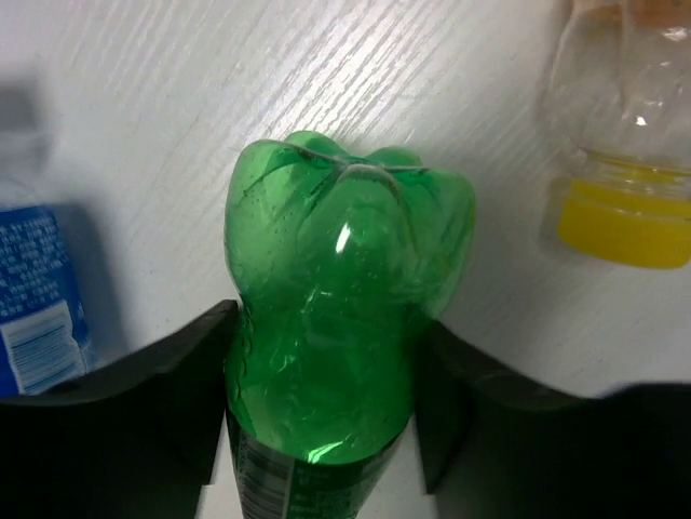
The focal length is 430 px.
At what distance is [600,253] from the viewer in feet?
0.35

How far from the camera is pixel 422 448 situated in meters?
0.10

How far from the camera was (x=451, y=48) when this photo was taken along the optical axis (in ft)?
0.42

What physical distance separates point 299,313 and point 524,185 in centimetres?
8.6

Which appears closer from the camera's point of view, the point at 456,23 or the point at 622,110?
the point at 622,110

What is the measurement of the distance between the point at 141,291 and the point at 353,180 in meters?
0.11

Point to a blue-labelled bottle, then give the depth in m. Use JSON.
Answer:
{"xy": [32, 292], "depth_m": 0.134}

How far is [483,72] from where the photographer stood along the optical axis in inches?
5.05

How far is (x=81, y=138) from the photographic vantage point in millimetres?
152

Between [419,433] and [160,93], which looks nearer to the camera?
[419,433]

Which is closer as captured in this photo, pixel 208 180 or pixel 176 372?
pixel 176 372

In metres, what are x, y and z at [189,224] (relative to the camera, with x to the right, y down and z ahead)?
(-0.054, -0.014, 0.155)

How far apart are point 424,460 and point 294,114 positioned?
11.0 centimetres

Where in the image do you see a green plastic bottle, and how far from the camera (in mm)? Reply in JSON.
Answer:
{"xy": [346, 270], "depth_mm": 92}

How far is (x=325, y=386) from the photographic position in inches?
3.89

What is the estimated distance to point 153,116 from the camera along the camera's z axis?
146mm

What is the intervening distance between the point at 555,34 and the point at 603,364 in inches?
4.33

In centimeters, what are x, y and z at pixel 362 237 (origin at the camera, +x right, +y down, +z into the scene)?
(0.5, -0.6, 8.9)

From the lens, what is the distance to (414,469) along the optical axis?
0.561ft
